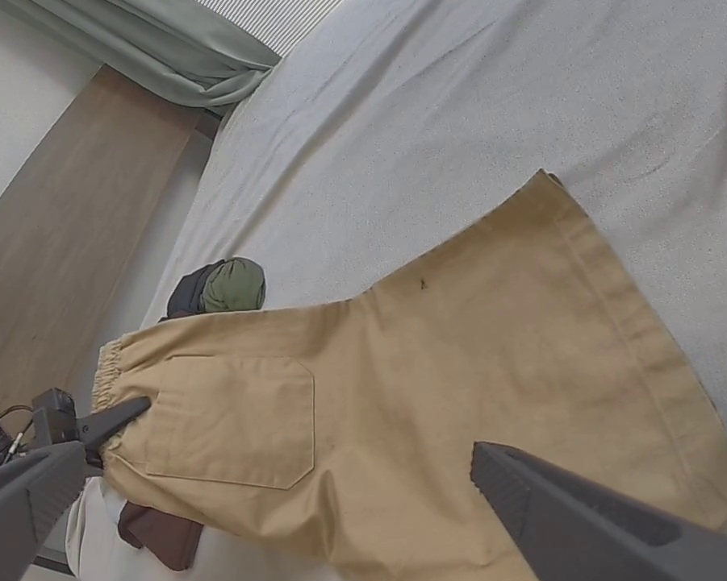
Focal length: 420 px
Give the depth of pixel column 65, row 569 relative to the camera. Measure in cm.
67.8 cm

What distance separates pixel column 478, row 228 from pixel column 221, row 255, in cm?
54.6 cm

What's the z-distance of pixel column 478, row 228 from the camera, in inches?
12.4 in

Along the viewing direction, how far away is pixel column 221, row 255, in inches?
29.0 in

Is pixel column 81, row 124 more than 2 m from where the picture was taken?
No

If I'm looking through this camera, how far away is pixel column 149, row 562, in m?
0.462 m

